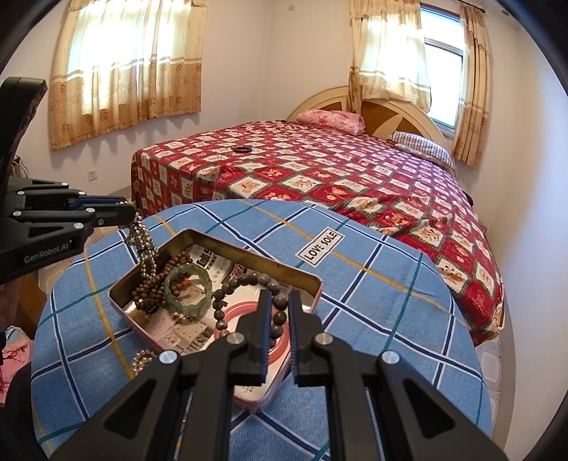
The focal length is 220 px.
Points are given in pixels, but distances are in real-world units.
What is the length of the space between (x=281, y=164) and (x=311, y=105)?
6.433 ft

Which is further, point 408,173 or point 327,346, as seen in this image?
point 408,173

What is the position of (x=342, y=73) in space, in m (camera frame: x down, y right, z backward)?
(-1.771, 0.686, -1.710)

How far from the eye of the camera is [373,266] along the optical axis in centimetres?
30.3

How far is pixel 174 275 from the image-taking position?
23.6cm

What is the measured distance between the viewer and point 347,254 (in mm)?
323

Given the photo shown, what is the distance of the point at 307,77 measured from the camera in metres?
1.937

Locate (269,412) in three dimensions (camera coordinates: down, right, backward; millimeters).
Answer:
(152, -7, -150)

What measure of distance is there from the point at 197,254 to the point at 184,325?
11.1cm

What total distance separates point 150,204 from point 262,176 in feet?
2.596

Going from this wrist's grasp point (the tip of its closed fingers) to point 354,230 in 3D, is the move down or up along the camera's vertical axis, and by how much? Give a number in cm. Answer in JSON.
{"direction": "up", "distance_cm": 5.7}

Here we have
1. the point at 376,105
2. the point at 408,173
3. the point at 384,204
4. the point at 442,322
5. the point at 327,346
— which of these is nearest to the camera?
the point at 327,346

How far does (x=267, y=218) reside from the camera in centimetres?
38.1

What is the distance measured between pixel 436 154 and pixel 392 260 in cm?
169.1

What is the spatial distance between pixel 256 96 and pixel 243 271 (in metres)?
2.813

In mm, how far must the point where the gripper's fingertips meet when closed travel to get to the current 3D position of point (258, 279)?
19

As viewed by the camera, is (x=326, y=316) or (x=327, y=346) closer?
(x=327, y=346)

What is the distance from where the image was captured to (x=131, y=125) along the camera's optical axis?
1342 mm

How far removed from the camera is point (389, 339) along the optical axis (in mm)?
209

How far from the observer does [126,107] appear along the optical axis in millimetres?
1217

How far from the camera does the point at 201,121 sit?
1.974m

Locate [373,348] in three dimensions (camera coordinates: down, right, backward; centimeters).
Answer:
(11.7, 10.6, -20.2)

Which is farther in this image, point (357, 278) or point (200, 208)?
point (200, 208)

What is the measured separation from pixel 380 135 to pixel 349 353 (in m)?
2.322

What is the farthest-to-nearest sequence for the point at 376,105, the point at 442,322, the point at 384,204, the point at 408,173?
1. the point at 376,105
2. the point at 408,173
3. the point at 384,204
4. the point at 442,322

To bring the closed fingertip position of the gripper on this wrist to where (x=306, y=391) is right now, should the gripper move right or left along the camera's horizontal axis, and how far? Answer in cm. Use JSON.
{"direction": "right", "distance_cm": 2.6}

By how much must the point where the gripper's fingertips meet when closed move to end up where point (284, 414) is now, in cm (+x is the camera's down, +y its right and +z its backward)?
(11.6, 0.6, -1.9)
